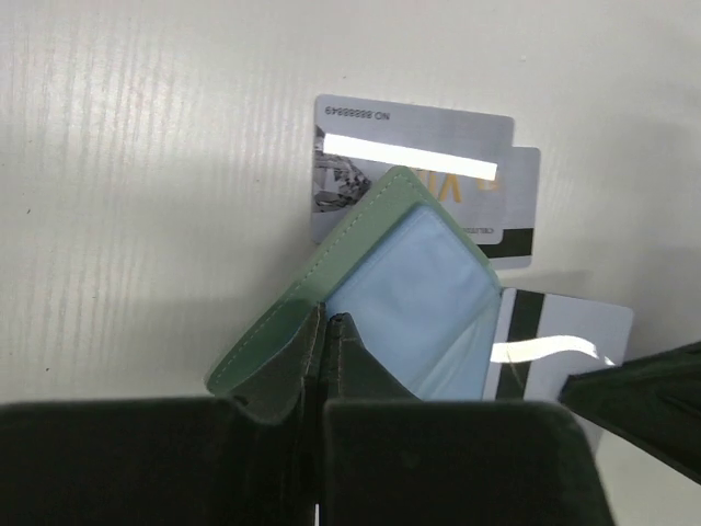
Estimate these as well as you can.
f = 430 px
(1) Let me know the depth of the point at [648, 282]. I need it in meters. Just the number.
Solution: 0.224
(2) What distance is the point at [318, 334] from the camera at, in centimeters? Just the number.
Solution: 11.7
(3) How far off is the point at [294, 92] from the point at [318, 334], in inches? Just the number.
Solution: 3.4
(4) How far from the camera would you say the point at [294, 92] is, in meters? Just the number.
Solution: 0.149
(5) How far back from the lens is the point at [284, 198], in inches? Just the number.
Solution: 6.1
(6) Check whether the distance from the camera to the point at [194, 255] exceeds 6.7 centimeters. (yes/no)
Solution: Yes.
